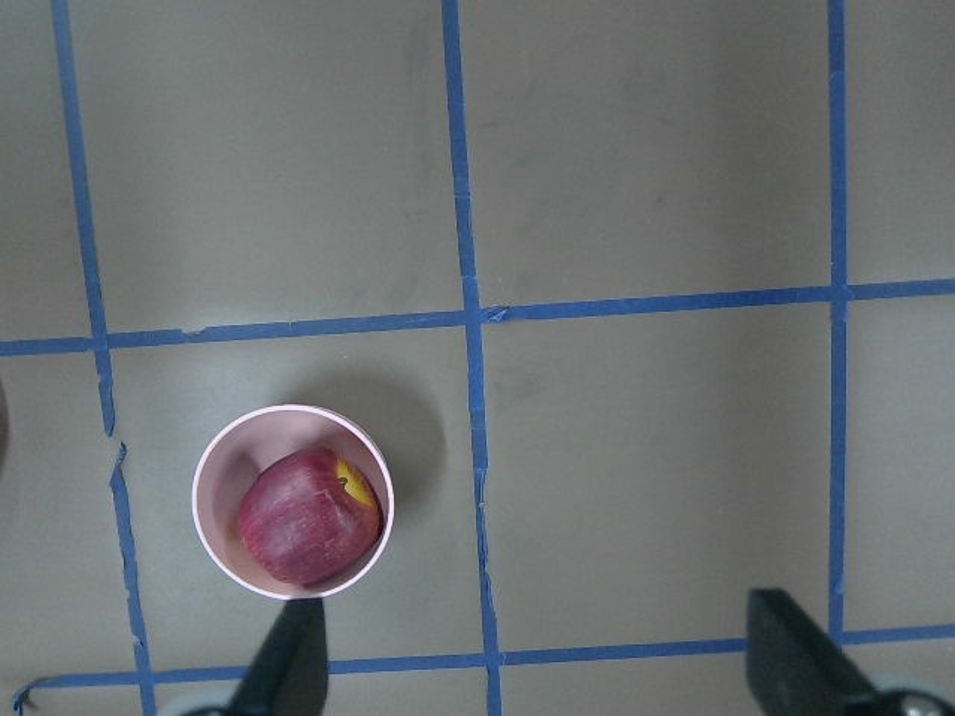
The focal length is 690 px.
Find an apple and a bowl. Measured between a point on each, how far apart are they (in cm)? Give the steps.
Apple: pixel (309, 513), depth ≈ 39.6 cm
Bowl: pixel (263, 436), depth ≈ 45.1 cm
Offset across the image ≈ 5.8 cm
Depth offset = 45.1 - 39.6 = 5.5 cm
Distance = sqrt(offset across the image^2 + depth offset^2) = sqrt(5.8^2 + 5.5^2) = 8.0 cm
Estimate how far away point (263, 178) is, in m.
0.438
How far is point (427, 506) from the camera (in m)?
0.468
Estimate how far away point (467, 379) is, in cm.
45.5
